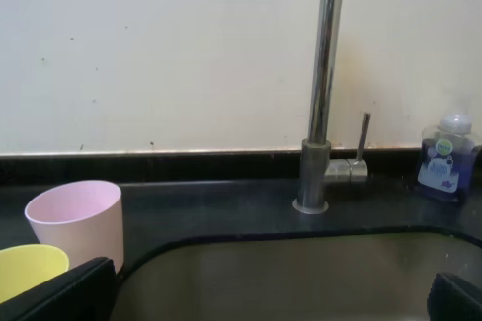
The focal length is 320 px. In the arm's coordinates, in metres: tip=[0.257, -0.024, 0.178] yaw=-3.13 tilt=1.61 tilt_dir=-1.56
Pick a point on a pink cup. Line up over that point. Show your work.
Pink cup: at (74, 211)
Spot straight below the gripper: below the picture
Error right in the picture ≈ -0.203 m
Error up in the picture ≈ 0.191 m
Picture right, in the arm's axes = (cos(yaw), sin(yaw)) = (cos(-3.13), sin(-3.13)) = (-1.000, -0.012)
Picture up, in the arm's axes = (-sin(yaw), cos(yaw)) = (0.012, -1.000)
Move = error right * picture right + error up * picture up = -0.203 * (-1.000, -0.012) + 0.191 * (0.012, -1.000) = (0.205, -0.189) m
Target = tip + move = (0.257, -0.024) + (0.205, -0.189) = (0.462, -0.213) m
Distance to move = sqrt(0.205^2 + (-0.189)^2) = 0.279 m
Lined up before the move (within 0.02 m)? 0.279 >= 0.02, so no
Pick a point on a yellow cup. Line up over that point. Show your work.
Yellow cup: at (0, 275)
Spot straight below the gripper: below the picture
Error right in the picture ≈ -0.203 m
Error up in the picture ≈ 0.100 m
Picture right, in the arm's axes = (cos(yaw), sin(yaw)) = (cos(-3.13), sin(-3.13)) = (-1.000, -0.012)
Picture up, in the arm's axes = (-sin(yaw), cos(yaw)) = (0.012, -1.000)
Move = error right * picture right + error up * picture up = -0.203 * (-1.000, -0.012) + 0.100 * (0.012, -1.000) = (0.204, -0.098) m
Target = tip + move = (0.257, -0.024) + (0.204, -0.098) = (0.461, -0.122) m
Distance to move = sqrt(0.204^2 + (-0.098)^2) = 0.226 m
Lined up before the move (within 0.02 m)? 0.226 >= 0.02, so no
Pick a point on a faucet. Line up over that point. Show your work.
Faucet: at (323, 171)
Spot straight below the gripper: below the picture
Error right in the picture ≈ 0.056 m
Error up in the picture ≈ 0.293 m
Picture right, in the arm's axes = (cos(yaw), sin(yaw)) = (cos(-3.13), sin(-3.13)) = (-1.000, -0.012)
Picture up, in the arm's axes = (-sin(yaw), cos(yaw)) = (0.012, -1.000)
Move = error right * picture right + error up * picture up = 0.056 * (-1.000, -0.012) + 0.293 * (0.012, -1.000) = (-0.052, -0.294) m
Target = tip + move = (0.257, -0.024) + (-0.052, -0.294) = (0.205, -0.318) m
Distance to move = sqrt((-0.052)^2 + (-0.294)^2) = 0.299 m
Lined up before the move (within 0.02 m)? 0.299 >= 0.02, so no
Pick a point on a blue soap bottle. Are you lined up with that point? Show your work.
Blue soap bottle: at (452, 145)
Spot straight below the gripper: below the picture
Error right in the picture ≈ 0.244 m
Error up in the picture ≈ 0.353 m
Picture right, in the arm's axes = (cos(yaw), sin(yaw)) = (cos(-3.13), sin(-3.13)) = (-1.000, -0.012)
Picture up, in the arm's axes = (-sin(yaw), cos(yaw)) = (0.012, -1.000)
Move = error right * picture right + error up * picture up = 0.244 * (-1.000, -0.012) + 0.353 * (0.012, -1.000) = (-0.240, -0.356) m
Target = tip + move = (0.257, -0.024) + (-0.240, -0.356) = (0.017, -0.380) m
Distance to move = sqrt((-0.240)^2 + (-0.356)^2) = 0.429 m
Lined up (within 0.02 m)? 0.429 >= 0.02, so no
